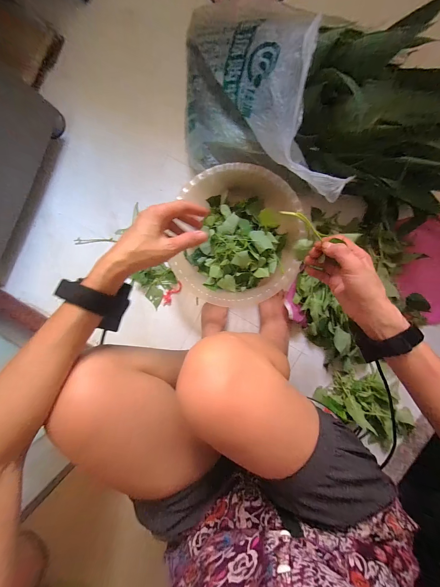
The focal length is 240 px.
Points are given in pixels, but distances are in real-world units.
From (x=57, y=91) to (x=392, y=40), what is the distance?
843 mm

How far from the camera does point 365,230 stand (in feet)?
1.915

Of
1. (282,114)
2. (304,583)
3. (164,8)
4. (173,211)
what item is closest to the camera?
(304,583)

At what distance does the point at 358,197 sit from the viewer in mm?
576

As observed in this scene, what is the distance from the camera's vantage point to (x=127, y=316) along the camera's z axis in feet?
2.308

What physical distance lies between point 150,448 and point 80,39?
3.506 feet

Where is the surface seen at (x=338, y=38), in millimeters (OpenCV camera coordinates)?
(189, -406, 380)

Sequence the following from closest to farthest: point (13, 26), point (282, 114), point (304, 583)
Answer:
point (304, 583)
point (282, 114)
point (13, 26)

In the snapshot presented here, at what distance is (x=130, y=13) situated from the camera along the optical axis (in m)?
0.705

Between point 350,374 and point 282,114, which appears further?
point 350,374

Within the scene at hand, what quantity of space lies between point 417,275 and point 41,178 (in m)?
1.058

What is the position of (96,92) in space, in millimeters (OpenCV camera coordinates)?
(-389, -632, 752)

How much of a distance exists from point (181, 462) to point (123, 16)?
1.144m

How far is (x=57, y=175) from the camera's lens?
72.0cm

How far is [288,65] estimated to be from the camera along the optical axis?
0.416m

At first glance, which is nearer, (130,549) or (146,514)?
(146,514)

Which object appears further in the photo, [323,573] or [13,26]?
[13,26]

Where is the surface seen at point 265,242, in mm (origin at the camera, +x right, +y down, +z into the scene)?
(112, -124, 581)

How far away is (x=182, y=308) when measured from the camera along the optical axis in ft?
2.278

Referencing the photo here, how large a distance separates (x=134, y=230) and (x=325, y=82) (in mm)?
435

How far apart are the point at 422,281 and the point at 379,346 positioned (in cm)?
41.2

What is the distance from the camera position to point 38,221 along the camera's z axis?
726mm

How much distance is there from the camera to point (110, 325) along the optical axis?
0.340 metres
